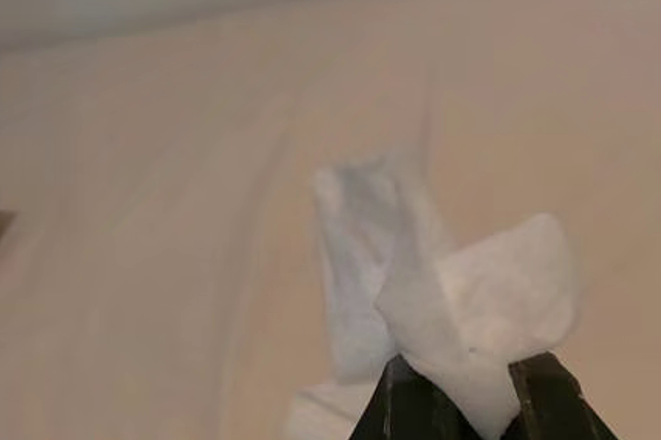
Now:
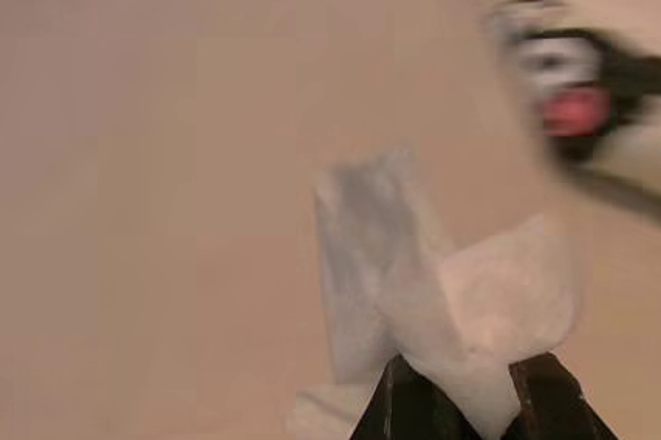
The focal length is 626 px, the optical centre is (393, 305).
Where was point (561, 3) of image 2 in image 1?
out of view
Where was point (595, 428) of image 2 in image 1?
on the gripper
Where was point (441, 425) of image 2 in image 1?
on the gripper
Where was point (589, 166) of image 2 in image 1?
out of view
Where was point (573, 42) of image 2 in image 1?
out of view
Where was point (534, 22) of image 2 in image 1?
out of view
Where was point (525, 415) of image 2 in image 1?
on the gripper
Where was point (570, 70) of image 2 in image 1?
out of view
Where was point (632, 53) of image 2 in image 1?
out of view
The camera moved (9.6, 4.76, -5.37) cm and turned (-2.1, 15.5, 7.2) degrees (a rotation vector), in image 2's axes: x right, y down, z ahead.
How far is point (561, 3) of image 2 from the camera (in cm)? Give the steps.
In image 1: out of view, so can't triangulate
Estimated depth ≈ 51.0 cm
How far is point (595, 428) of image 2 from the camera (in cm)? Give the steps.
In image 1: it moves with the camera, so can't triangulate
Estimated depth ≈ 6.8 cm
